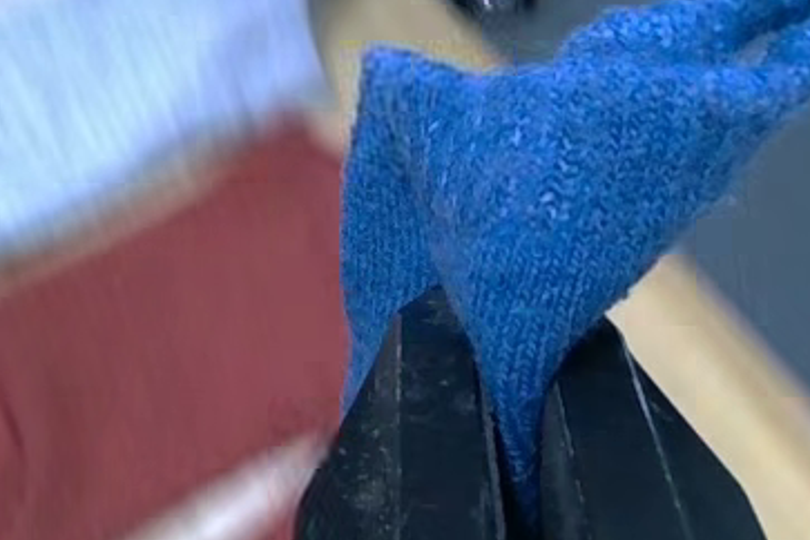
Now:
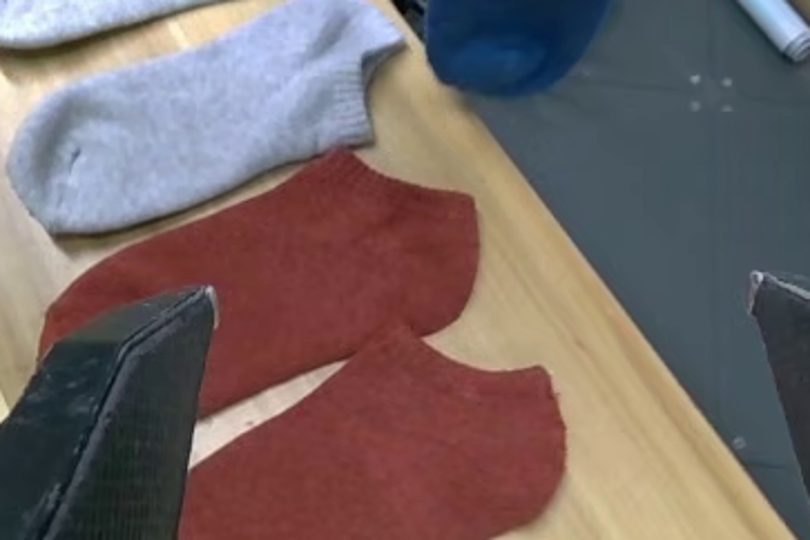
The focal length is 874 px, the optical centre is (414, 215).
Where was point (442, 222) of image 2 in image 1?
hidden
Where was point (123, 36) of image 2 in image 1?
out of view
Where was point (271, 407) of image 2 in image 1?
[210, 530]
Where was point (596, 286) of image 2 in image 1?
[691, 287]
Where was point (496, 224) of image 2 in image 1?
hidden
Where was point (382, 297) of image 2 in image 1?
hidden
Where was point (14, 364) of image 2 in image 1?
out of view
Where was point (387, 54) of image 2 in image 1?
out of view
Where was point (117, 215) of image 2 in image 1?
out of view
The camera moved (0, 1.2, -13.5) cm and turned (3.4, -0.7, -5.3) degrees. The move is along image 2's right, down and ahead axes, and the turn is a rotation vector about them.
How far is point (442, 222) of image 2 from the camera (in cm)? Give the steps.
Match in image 1: hidden, so can't triangulate
Estimated depth ~ 39.3 cm
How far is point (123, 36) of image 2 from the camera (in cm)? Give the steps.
Match in image 1: out of view, so can't triangulate
Estimated depth ~ 42.7 cm
